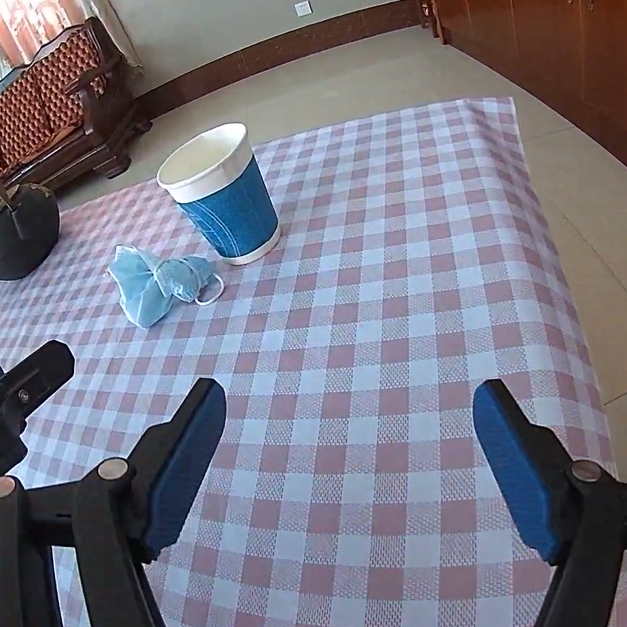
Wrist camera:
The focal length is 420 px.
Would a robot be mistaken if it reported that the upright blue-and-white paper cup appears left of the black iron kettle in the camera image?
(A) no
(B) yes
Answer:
(B)
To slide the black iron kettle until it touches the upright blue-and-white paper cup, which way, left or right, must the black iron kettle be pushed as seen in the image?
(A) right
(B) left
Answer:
(A)
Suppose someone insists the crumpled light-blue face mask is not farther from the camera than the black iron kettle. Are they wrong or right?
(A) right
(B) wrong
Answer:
(A)
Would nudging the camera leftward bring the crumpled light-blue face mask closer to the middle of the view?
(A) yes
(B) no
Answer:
(A)
